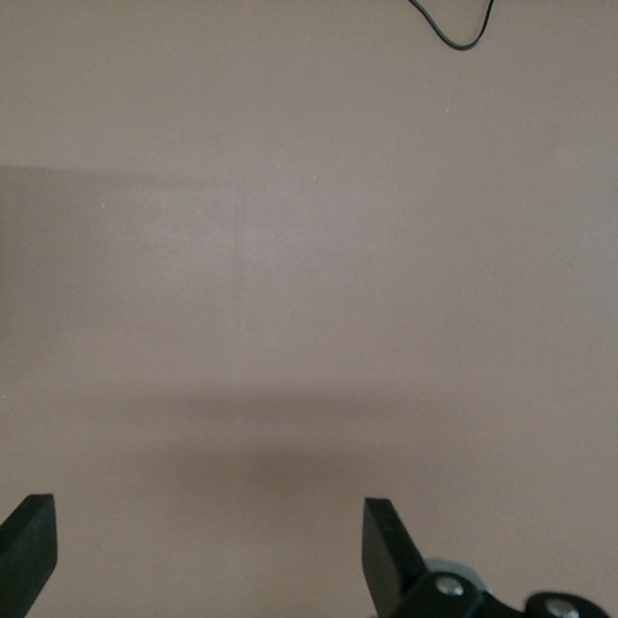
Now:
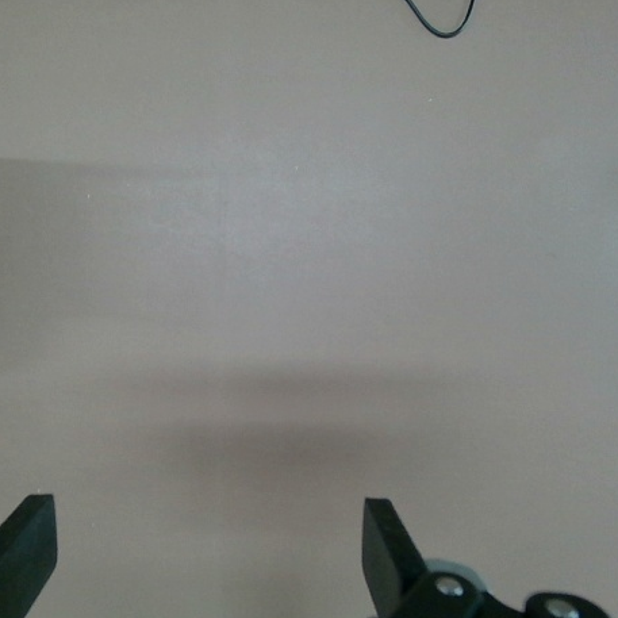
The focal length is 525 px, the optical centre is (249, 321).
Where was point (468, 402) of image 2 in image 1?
[488, 414]
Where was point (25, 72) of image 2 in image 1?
[39, 80]
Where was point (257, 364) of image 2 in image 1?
[274, 376]
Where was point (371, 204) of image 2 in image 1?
[389, 214]
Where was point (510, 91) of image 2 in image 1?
[527, 102]
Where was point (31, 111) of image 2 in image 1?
[46, 119]
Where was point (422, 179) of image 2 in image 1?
[440, 189]
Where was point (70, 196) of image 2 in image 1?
[84, 205]
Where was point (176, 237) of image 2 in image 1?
[192, 246]
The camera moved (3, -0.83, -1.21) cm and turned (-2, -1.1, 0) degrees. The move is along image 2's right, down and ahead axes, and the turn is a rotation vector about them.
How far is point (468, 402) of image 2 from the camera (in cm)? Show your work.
In image 1: (488, 414)
Lens distortion: small
Without the rotation = (488, 414) rotated by (2, 1.1, 0) degrees = (499, 396)
Parallax in x = 499 - 468 = 31 px
Pixels from centre = 499 - 249 = 250 px
Depth = (focal length * move right - pixels from centre * move ahead) / parallax = (525 * 3 - 250 * (-1.21)) / 31 = (1575 - (-302.5)) / 31 = 1877.5 / 31 = 60.6 cm
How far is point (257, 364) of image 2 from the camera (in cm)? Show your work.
In image 1: (274, 376)
Lens distortion: small
Without the rotation = (274, 376) rotated by (2, 1.1, 0) degrees = (284, 358)
Parallax in x = 284 - 257 = 27 px
Pixels from centre = 284 - 249 = 35 px
Depth = (focal length * move right - pixels from centre * move ahead) / parallax = (525 * 3 - 35 * (-1.21)) / 27 = (1575 - (-42.35)) / 27 = 1617.35 / 27 = 59.9 cm
